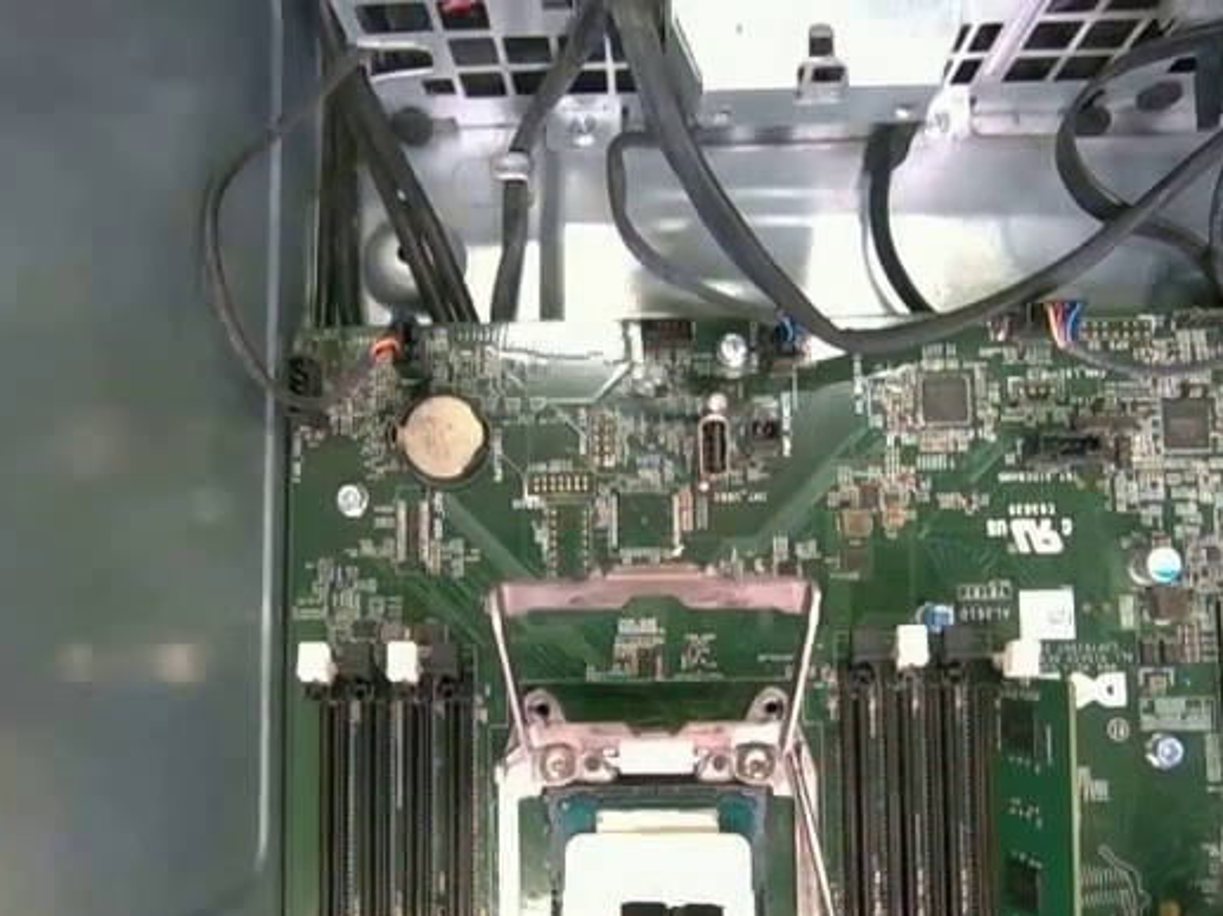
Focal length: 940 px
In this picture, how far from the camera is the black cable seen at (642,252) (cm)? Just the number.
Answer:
23.7
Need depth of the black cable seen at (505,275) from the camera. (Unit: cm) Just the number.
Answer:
24.7
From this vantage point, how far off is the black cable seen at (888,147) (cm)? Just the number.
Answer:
23.9
